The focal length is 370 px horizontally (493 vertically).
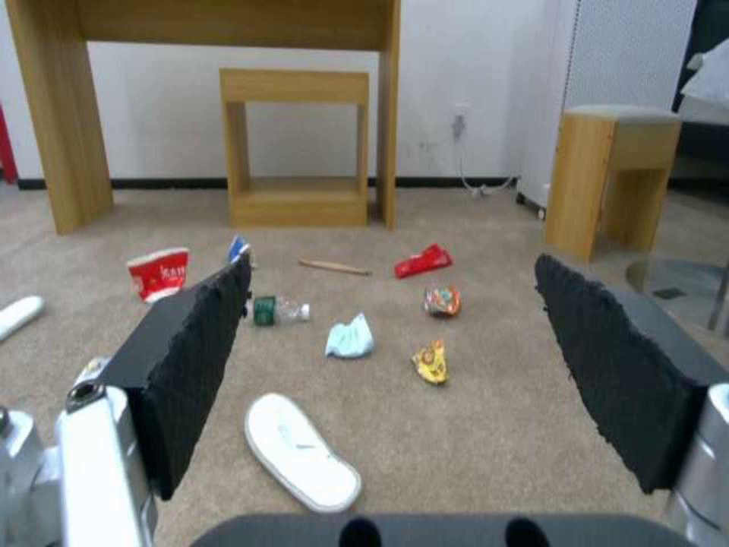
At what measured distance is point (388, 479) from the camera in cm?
60.9

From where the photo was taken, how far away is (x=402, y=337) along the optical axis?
94.5 centimetres

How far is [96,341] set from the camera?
0.890m

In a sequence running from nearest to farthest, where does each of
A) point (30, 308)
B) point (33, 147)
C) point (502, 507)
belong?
point (502, 507), point (30, 308), point (33, 147)

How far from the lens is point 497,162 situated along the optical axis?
226.1 centimetres

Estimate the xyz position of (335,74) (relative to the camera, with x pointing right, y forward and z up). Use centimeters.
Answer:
(-12.6, 147.3, 59.1)

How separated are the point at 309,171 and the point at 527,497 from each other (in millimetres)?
1804

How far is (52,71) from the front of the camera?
140.5 cm

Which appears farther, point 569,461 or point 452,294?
point 452,294

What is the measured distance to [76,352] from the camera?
855 millimetres

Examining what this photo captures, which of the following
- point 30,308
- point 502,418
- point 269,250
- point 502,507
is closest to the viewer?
point 502,507

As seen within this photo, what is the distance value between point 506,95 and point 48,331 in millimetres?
2241

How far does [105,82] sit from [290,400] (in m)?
1.949

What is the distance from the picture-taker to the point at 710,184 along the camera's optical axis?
8.095ft

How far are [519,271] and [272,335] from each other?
87.3 cm

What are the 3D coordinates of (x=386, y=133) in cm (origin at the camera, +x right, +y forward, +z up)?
(8.4, 157.4, 44.2)

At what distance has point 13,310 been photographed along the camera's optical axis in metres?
0.926

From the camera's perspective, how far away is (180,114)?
1.986 meters

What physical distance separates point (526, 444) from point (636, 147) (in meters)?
1.108

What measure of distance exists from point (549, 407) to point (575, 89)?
129.4 cm

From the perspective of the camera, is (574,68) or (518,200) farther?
(518,200)

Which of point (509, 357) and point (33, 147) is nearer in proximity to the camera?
point (509, 357)

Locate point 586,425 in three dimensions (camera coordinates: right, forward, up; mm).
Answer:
(435, 718, -230)
